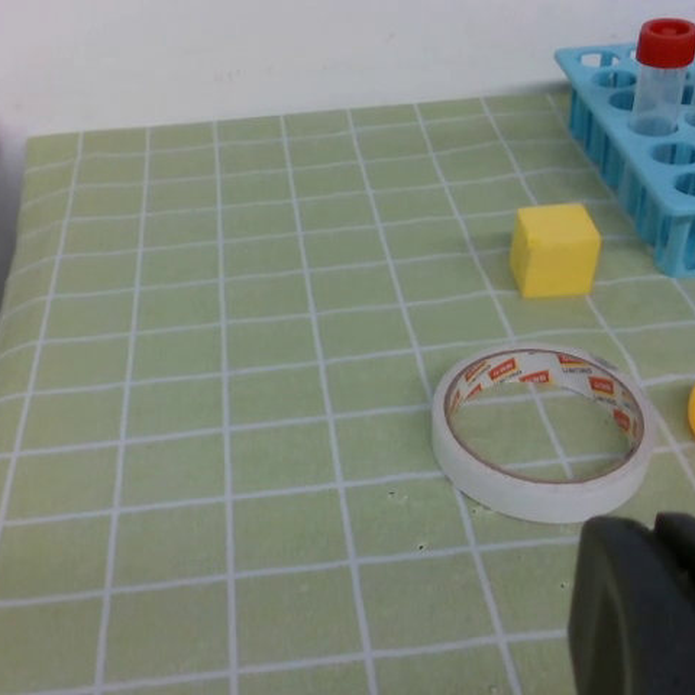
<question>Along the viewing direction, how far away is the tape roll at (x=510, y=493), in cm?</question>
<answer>Looks like 35.5 centimetres.</answer>
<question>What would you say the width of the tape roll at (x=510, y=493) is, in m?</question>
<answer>I'd estimate 0.089 metres.</answer>
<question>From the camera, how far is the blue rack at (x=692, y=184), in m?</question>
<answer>Close to 0.466 metres.</answer>
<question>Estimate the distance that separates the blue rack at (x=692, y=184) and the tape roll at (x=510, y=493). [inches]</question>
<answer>I'd say 8.6 inches.</answer>
